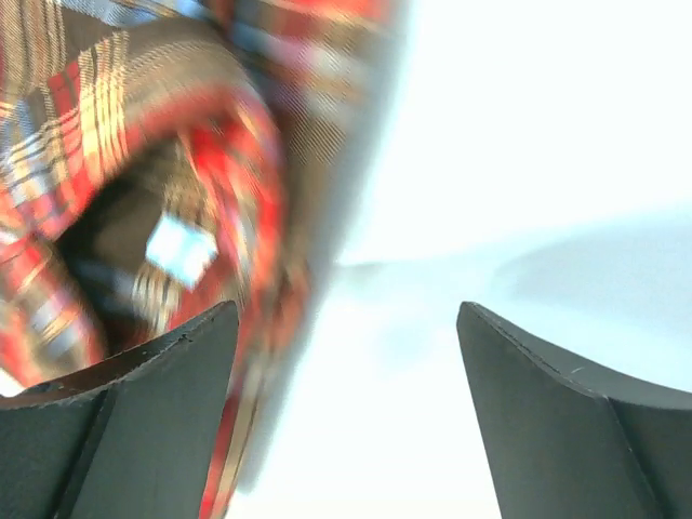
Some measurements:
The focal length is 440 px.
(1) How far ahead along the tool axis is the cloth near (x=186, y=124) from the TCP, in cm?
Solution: The cloth near (x=186, y=124) is 5.2cm ahead.
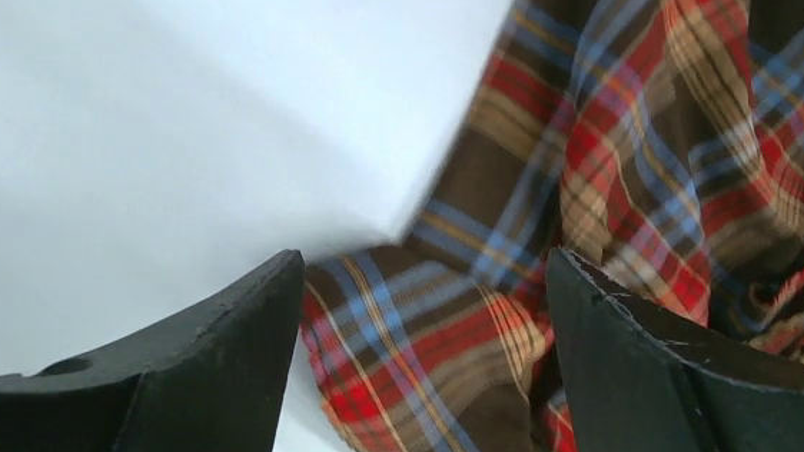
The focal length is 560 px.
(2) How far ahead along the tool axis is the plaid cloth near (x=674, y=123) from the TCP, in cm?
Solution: The plaid cloth near (x=674, y=123) is 13.7cm ahead.
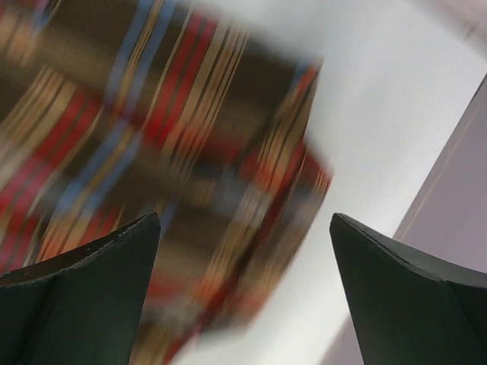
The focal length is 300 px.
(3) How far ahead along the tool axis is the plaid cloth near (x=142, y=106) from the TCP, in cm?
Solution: The plaid cloth near (x=142, y=106) is 10.4cm ahead.
